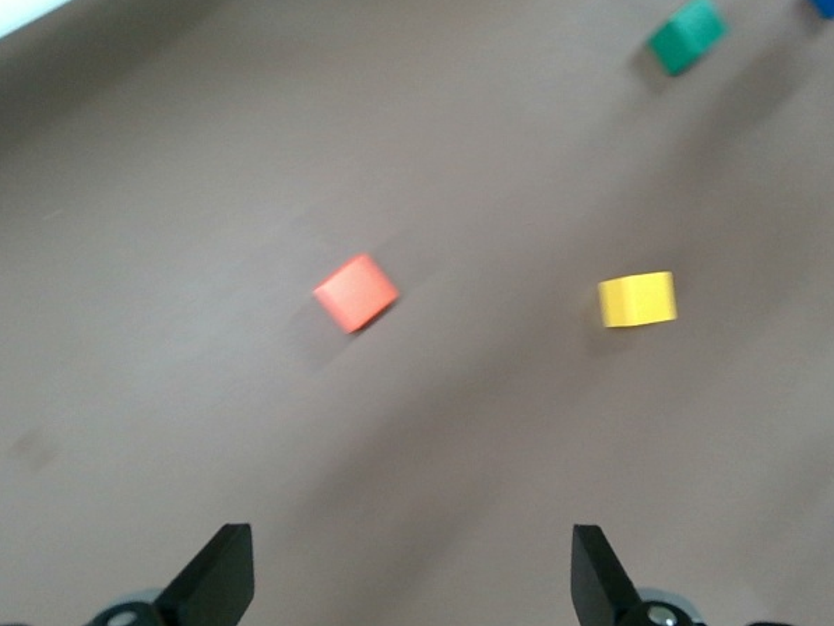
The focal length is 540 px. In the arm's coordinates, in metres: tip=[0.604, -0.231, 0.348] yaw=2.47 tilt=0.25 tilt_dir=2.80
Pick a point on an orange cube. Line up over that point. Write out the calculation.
Orange cube: at (358, 291)
Where the gripper would land: (351, 396)
Error right in the image ≈ 0.006 m
Error up in the image ≈ 0.097 m
Image right, in the arm's axes = (cos(yaw), sin(yaw)) = (cos(2.47), sin(2.47)) = (-0.783, 0.622)
Image up, in the arm's axes = (-sin(yaw), cos(yaw)) = (-0.622, -0.783)
Move = error right × image right + error up × image up = 0.006 × (-0.783, 0.622) + 0.097 × (-0.622, -0.783) = (-0.065, -0.072) m
New position = tip + move = (0.604, -0.231) + (-0.065, -0.072) = (0.539, -0.303) m
Length of the move = √((-0.065)² + (-0.072)²) = 0.097 m
Lined up already (within 0.02 m)? 0.097 ≥ 0.02, so no
